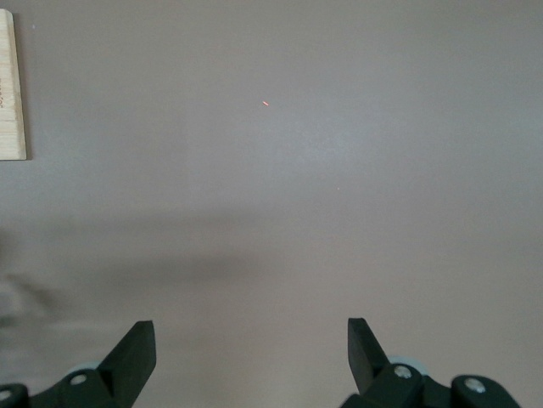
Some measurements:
From this vantage point, how far off is point column 242, row 359?
Answer:
24.0 inches.
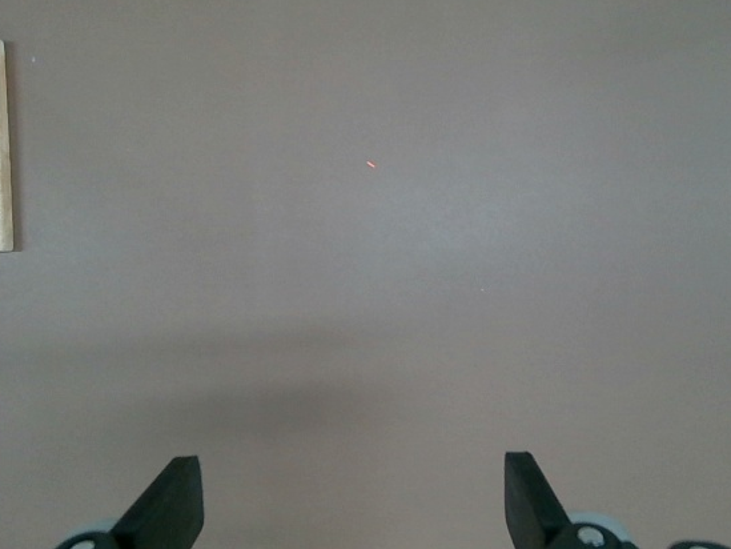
From this vantage point, how far off is point column 9, row 451?
Answer:
24.1 inches.
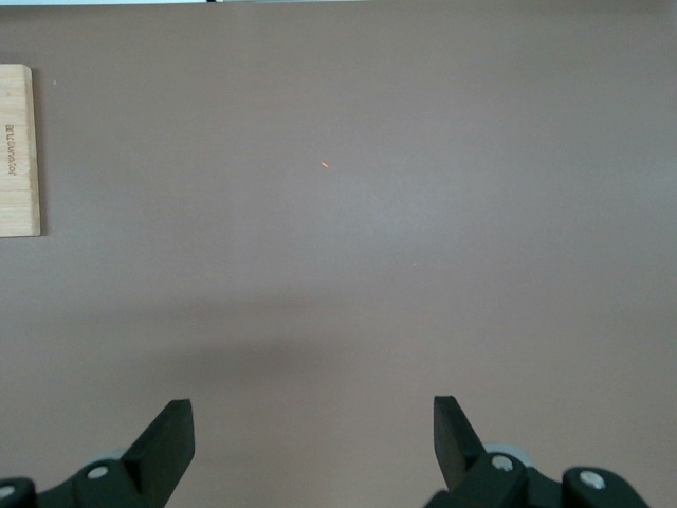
From this vantage point, how far off is point column 41, row 119?
Answer:
22.9 inches.
